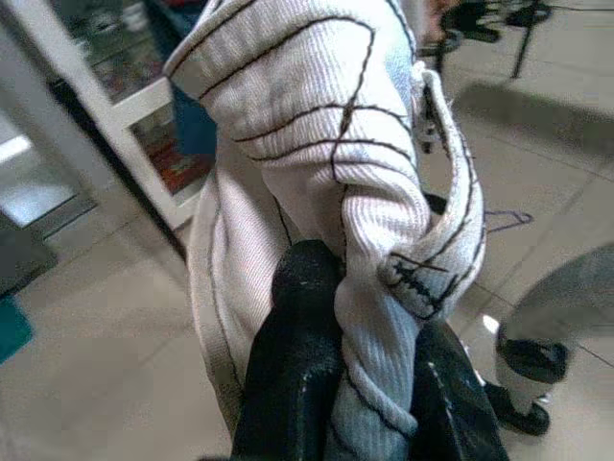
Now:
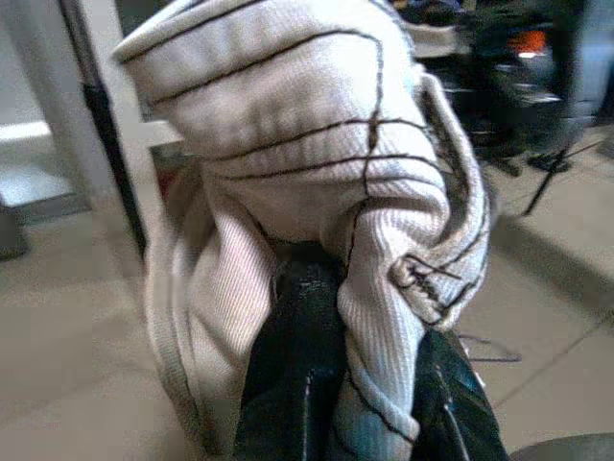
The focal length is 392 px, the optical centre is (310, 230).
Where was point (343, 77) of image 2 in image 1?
moved
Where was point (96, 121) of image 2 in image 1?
[71, 114]
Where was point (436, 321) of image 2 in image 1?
on the gripper
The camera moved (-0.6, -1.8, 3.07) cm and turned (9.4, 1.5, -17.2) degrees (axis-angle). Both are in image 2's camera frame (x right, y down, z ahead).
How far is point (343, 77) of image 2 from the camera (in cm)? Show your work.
Match in image 1: it moved, so can't triangulate
Depth by eye: about 6.2 cm
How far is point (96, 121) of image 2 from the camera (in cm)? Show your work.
Match in image 1: (71, 114)
Lens distortion: small
Corrected for the turn = (71, 114) rotated by (-9.4, -1.5, 17.2) degrees = (103, 115)
Disparity in x = 103 - 96 = 7 px, too small to triangulate
Depth by eye: about 52.2 cm
